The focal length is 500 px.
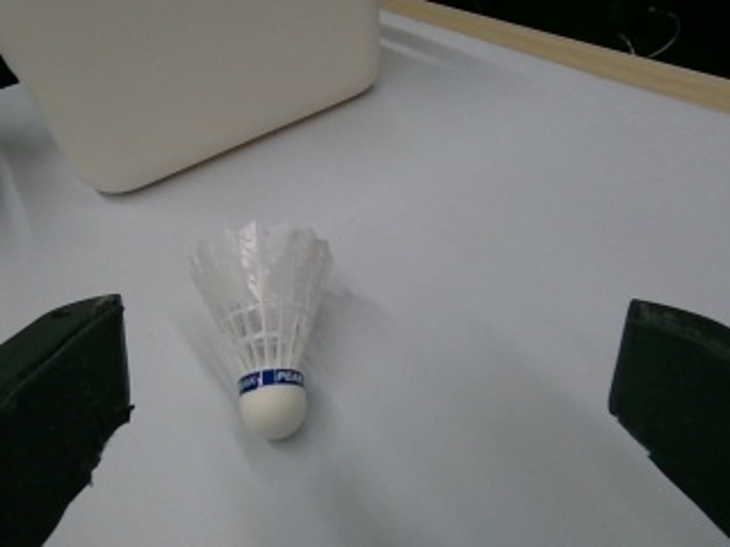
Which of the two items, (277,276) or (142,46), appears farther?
(142,46)

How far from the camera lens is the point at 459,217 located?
0.929 ft

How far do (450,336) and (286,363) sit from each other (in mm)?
77

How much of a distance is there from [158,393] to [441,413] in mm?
122

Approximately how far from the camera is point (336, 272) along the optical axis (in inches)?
10.19

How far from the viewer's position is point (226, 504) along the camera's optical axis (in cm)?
17.8

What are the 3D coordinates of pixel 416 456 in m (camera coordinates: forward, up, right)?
(0.187, -0.068, 0.019)

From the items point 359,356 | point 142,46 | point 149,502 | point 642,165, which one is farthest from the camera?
point 642,165

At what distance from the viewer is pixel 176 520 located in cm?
17.5

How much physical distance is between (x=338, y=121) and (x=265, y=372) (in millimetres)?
240

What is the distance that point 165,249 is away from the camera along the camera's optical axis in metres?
0.281

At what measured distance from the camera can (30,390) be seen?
0.060 meters

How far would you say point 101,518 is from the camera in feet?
0.578

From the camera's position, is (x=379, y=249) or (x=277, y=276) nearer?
(x=277, y=276)

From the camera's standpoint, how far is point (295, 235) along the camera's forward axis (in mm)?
205

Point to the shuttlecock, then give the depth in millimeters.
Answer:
[265,313], 195 millimeters

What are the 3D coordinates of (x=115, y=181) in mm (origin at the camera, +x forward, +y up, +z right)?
(305, 60, -161)

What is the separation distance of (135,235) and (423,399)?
20.0cm
